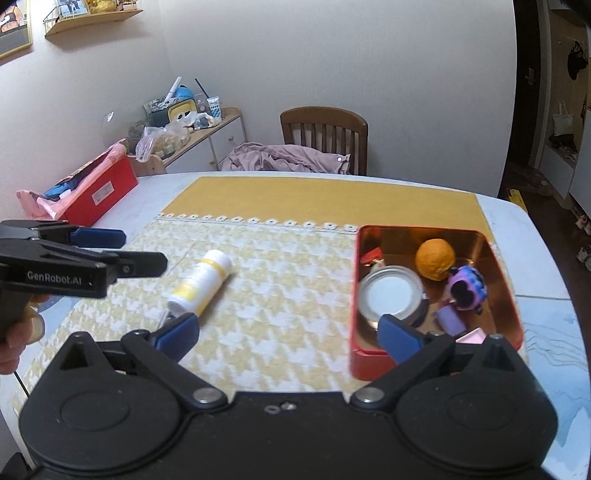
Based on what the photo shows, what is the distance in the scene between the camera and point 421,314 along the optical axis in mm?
278

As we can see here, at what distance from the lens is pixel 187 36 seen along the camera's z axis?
37.57 inches

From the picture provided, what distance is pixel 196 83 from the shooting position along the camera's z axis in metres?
1.103

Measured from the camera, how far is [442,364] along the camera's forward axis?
74 mm

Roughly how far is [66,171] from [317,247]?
0.854 meters

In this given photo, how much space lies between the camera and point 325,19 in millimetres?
806

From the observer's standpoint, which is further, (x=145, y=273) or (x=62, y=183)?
(x=62, y=183)

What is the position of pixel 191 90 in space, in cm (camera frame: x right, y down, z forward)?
(-48.2, -80.2, 112.5)

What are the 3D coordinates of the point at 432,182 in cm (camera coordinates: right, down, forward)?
(67.7, -33.6, 115.2)

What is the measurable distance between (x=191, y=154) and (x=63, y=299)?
0.672 meters

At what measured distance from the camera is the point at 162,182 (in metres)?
0.727

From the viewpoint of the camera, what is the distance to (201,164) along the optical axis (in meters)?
0.971

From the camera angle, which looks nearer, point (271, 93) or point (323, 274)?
point (323, 274)

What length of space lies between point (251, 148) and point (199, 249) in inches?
30.41

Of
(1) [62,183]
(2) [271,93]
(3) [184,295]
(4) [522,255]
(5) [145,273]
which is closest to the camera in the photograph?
(5) [145,273]

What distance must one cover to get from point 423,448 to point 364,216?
0.450 metres

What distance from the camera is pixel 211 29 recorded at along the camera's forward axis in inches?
36.23

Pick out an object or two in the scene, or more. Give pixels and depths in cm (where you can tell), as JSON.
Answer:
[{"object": "desk", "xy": [546, 332]}, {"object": "red tin", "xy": [369, 360], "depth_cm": 22.3}, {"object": "purple toy", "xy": [467, 288], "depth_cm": 25.5}, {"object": "round lid", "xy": [390, 295], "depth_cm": 28.8}]
